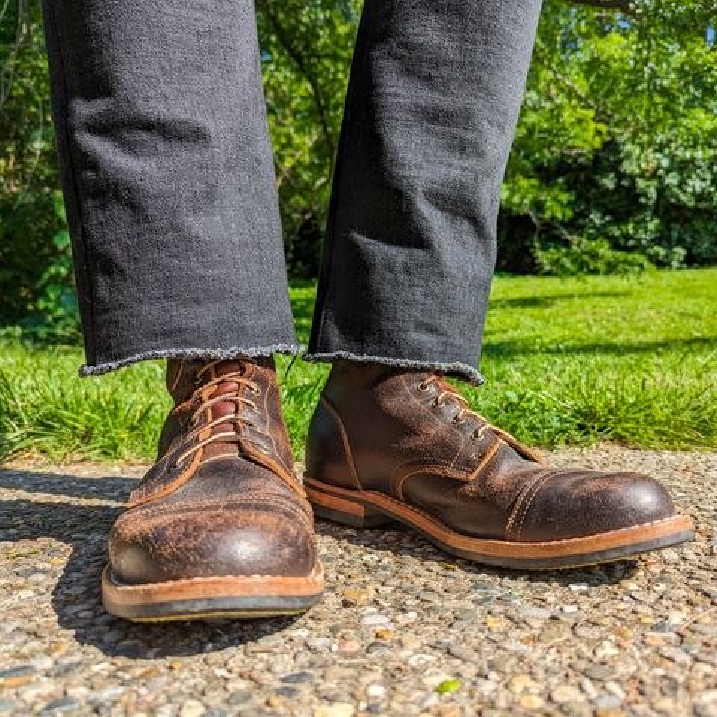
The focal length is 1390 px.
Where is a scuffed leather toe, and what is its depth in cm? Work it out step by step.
Position in the image: (211, 541)
Edges: (111, 545), (311, 537)
Size in pixels = √((311 − 111)² + (545 − 537)²) = 200 px
Physical size ≈ 12.2 cm
Distance from the camera = focal length × physical size ÷ size in pixels = 1390 × 12.2 ÷ 200 = 84.8 cm
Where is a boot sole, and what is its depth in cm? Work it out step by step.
Position in the image: (495, 550)
Edges: (312, 505), (689, 538)
Size in pixels = √((689 − 312)² + (538 − 505)²) = 378 px
Physical size ≈ 25.9 cm
Distance from the camera = focal length × physical size ÷ size in pixels = 1390 × 25.9 ÷ 378 = 95.2 cm
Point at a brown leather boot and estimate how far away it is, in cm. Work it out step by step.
Position in the image: (469, 478)
Edges: (311, 424), (681, 541)
Size in pixels = √((681 − 311)² + (541 − 424)²) = 388 px
Physical size ≈ 27.7 cm
Distance from the camera = focal length × physical size ÷ size in pixels = 1390 × 27.7 ÷ 388 = 99.2 cm
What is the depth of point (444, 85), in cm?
97.7
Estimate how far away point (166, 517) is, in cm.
86.1
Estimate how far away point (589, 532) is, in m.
0.920
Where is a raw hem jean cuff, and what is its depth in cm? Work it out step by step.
Position in the image: (196, 356)
Edges: (79, 371), (303, 347)
Size in pixels = √((303 − 79)² + (371 − 347)²) = 225 px
Physical size ≈ 15.2 cm
Distance from the camera = focal length × physical size ÷ size in pixels = 1390 × 15.2 ÷ 225 = 93.9 cm
